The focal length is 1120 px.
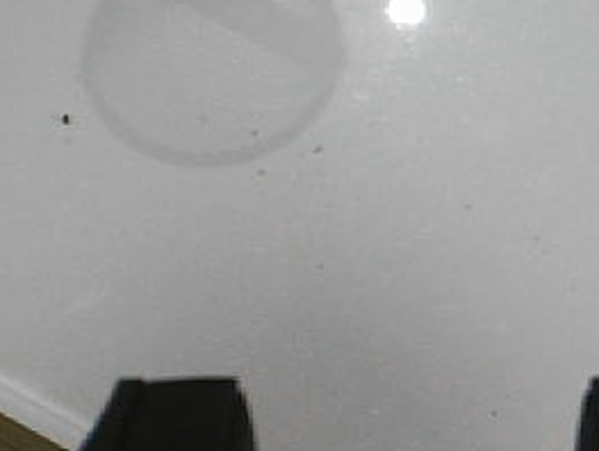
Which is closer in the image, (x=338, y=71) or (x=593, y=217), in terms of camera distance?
(x=593, y=217)

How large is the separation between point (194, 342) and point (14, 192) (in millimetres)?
83

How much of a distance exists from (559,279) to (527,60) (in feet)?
0.275

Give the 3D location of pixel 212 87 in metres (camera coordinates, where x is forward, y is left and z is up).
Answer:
(0.400, 0.031, 0.049)

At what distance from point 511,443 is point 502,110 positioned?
116mm

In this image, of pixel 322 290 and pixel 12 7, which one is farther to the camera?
pixel 12 7

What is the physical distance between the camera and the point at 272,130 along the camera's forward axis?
39.2 cm

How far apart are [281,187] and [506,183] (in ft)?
0.254

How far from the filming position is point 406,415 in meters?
0.352

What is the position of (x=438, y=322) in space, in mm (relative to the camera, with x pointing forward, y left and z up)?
(363, -45, -31)

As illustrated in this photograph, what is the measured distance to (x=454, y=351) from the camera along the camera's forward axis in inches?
14.13

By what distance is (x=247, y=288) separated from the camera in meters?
0.371

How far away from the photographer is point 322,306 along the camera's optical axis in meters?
0.367

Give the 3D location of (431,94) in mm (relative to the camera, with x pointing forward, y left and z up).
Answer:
(395, -47, 47)

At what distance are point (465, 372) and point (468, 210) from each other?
0.183 feet

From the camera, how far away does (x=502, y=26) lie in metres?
0.404

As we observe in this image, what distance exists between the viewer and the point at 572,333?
35.9 centimetres

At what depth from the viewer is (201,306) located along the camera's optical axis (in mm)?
369

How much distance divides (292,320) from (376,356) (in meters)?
0.030

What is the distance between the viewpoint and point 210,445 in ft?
0.331
